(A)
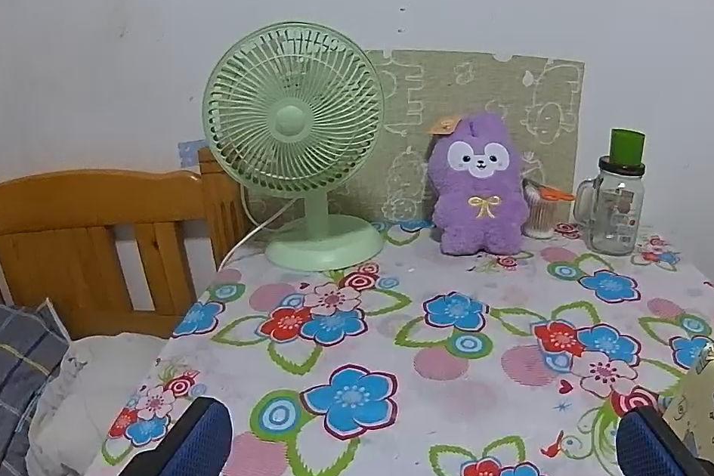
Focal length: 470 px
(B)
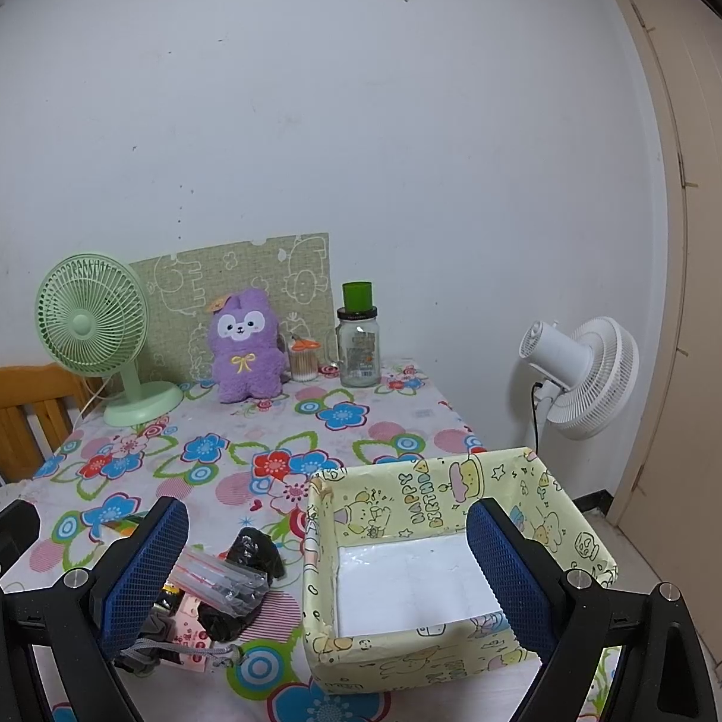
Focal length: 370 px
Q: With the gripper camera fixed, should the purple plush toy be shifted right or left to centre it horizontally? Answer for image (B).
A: Right.
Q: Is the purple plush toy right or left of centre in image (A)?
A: Right.
